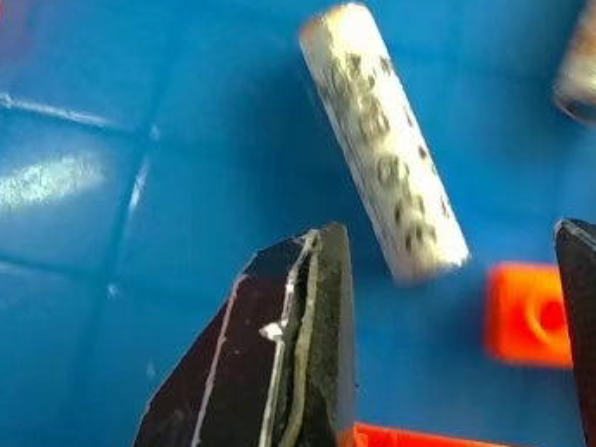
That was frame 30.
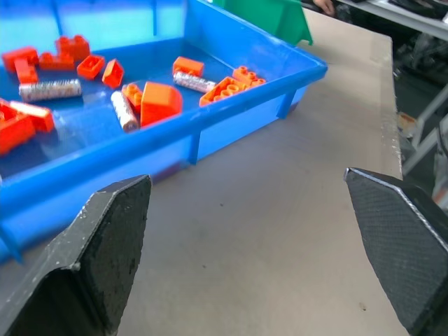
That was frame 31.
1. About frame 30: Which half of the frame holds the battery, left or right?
right
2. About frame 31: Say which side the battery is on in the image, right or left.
left
